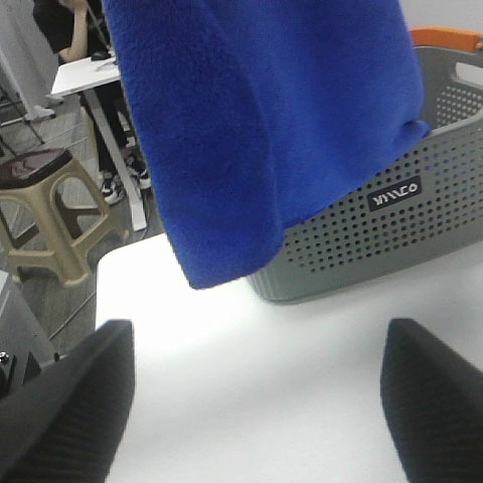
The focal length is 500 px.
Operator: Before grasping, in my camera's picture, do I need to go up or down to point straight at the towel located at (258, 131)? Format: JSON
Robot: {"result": "up"}
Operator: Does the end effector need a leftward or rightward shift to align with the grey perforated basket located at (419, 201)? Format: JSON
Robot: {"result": "right"}
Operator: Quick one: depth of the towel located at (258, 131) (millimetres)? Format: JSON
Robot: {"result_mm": 211}
